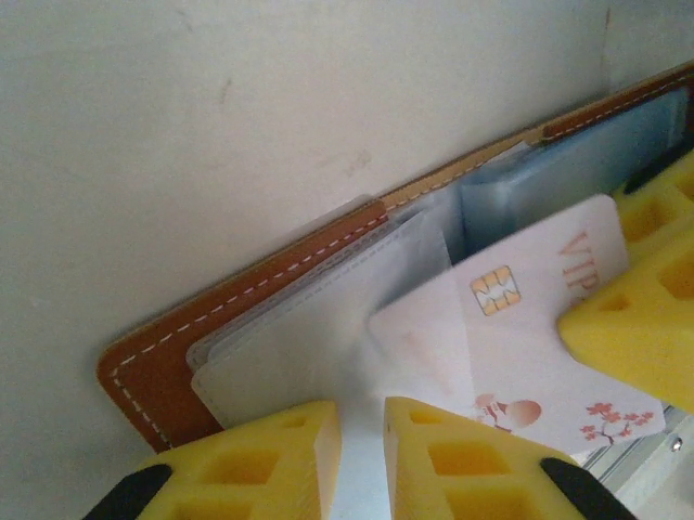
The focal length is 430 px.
(1) If the camera fired its flash, would the card near (536, 394) catch more of that light than the wallet near (145, 373)?
Solution: no
(2) If the wallet near (145, 373) and the card near (536, 394) exchange spots in this image, where does the wallet near (145, 373) sit relative to the card near (536, 394), left or right?
Solution: right
(3) After a 90-degree counterclockwise rotation of the image, is the card near (536, 394) positioned below or above the wallet near (145, 373)?
Solution: above
